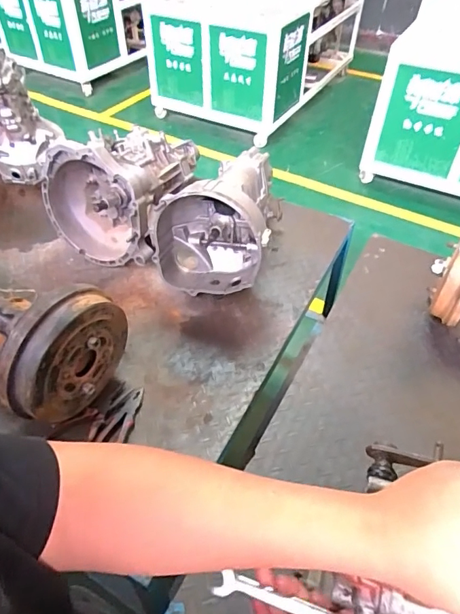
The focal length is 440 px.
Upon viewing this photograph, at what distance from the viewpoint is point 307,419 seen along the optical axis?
93.2cm

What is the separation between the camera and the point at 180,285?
118.6cm

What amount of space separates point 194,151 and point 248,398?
93.0 centimetres

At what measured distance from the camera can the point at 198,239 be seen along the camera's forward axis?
118.2 cm

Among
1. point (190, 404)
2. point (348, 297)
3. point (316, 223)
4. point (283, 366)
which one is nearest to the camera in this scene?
point (190, 404)

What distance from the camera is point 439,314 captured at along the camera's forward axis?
1.036 m

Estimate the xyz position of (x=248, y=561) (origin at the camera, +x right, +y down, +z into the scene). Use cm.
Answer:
(1.3, 18.1, 33.1)

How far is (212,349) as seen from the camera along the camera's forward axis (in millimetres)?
1059

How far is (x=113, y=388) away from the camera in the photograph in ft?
3.190

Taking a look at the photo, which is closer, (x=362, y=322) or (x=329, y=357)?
(x=329, y=357)

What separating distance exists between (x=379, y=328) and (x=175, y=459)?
2.886 ft

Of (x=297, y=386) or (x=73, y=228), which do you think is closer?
(x=297, y=386)

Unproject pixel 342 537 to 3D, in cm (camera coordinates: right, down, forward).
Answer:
(7.8, 15.8, 31.9)

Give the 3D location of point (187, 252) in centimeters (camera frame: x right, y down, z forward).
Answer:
(-12.6, -16.1, 127.8)

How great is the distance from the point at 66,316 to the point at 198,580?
1.563ft

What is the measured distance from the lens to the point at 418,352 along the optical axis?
1091 mm

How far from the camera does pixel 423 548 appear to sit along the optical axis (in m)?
0.298

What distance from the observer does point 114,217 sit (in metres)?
1.319

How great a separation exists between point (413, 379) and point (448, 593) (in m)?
0.796

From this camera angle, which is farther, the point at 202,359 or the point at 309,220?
the point at 309,220

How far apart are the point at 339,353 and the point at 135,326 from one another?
1.662 ft

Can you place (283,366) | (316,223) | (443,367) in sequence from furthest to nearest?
1. (283,366)
2. (316,223)
3. (443,367)

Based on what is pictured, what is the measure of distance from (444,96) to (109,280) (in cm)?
207.0
